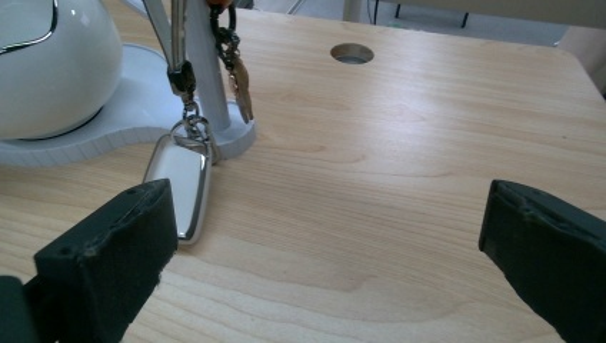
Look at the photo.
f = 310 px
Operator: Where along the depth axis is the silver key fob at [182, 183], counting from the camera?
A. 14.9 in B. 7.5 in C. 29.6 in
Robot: B.
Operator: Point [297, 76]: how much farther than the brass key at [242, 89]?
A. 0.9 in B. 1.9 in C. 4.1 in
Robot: C.
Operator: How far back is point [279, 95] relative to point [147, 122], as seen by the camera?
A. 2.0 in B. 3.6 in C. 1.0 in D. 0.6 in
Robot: A.
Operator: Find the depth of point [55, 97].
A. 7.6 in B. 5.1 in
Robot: A.
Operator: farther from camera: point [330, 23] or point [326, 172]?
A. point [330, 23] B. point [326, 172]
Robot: A.
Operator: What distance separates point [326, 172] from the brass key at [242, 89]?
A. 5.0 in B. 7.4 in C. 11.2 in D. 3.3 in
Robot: D.
